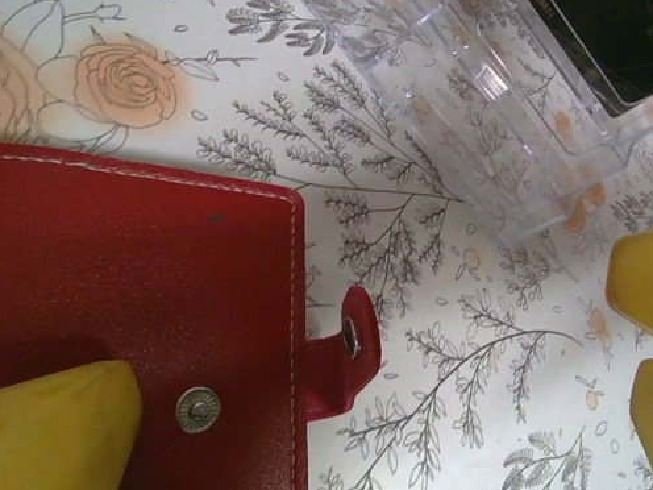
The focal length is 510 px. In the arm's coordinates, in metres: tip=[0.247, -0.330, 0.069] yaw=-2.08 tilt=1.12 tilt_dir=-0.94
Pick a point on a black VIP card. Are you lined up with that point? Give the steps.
Black VIP card: at (645, 28)
Going straight down, the gripper lands at: (289, 401)
Error right in the picture ≈ 0.120 m
Error up in the picture ≈ 0.148 m
Picture right, in the arm's axes = (cos(yaw), sin(yaw)) = (cos(-2.08), sin(-2.08)) = (-0.487, -0.873)
Picture up, in the arm's axes = (-sin(yaw), cos(yaw)) = (0.873, -0.487)
Move = error right × picture right + error up × picture up = 0.120 × (-0.487, -0.873) + 0.148 × (0.873, -0.487) = (0.071, -0.177) m
Target = tip + move = (0.247, -0.330) + (0.071, -0.177) = (0.318, -0.507) m
Distance to move = √(0.071² + (-0.177)²) = 0.191 m
Lined up (within 0.02 m)? 0.191 ≥ 0.02, so no
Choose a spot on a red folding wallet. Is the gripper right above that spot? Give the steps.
Red folding wallet: at (92, 258)
Going straight down, the gripper lands at: (289, 401)
Error right in the picture ≈ -0.047 m
Error up in the picture ≈ 0.024 m
Picture right, in the arm's axes = (cos(yaw), sin(yaw)) = (cos(-2.08), sin(-2.08)) = (-0.487, -0.873)
Picture up, in the arm's axes = (-sin(yaw), cos(yaw)) = (0.873, -0.487)
Move = error right × picture right + error up × picture up = -0.047 × (-0.487, -0.873) + 0.024 × (0.873, -0.487) = (0.044, 0.029) m
Target = tip + move = (0.247, -0.330) + (0.044, 0.029) = (0.291, -0.301) m
Distance to move = √(0.044² + 0.029²) = 0.053 m
Lined up (within 0.02 m)? 0.053 ≥ 0.02, so no
